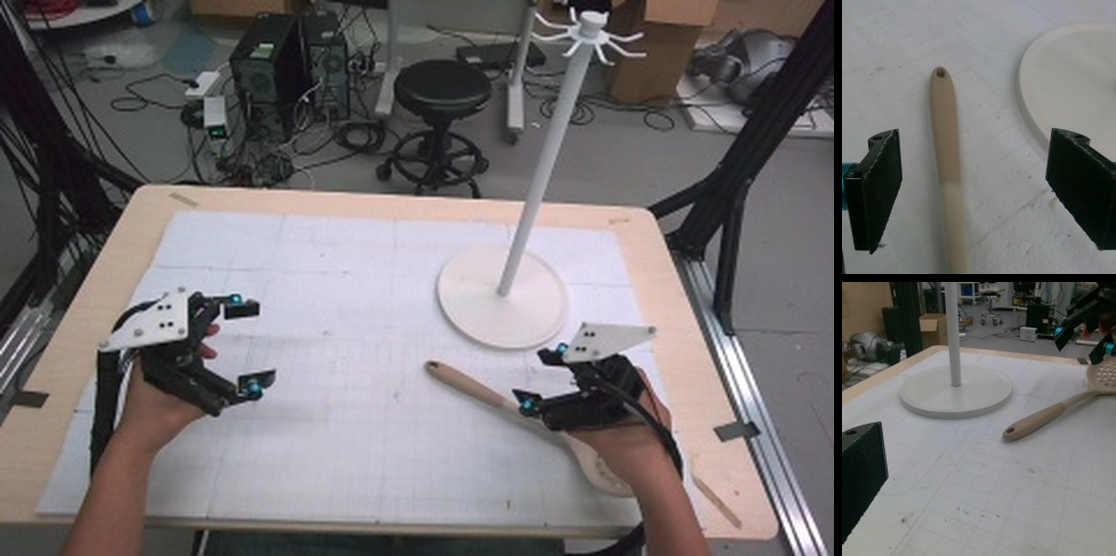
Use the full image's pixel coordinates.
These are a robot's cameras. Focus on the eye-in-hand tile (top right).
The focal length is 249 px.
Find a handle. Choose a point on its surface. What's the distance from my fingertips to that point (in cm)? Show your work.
Where the fingertips would meet: pixel (968, 151), depth ≈ 11.2 cm
Handle: pixel (947, 154), depth ≈ 19.4 cm
Ahead = object depth - fingertip depth = 19.4 - 11.2 = 8.2 cm
Right of the fingertips ≈ -1.0 cm
Down from the fingertips ≈ 0.8 cm
Straight-line distance = √(ahead² + right² + down²) = √(8.2² + (-1.0)² + 0.8²) = 8.3 cm
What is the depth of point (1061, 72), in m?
0.24
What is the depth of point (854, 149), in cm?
20.2
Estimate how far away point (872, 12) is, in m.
0.30
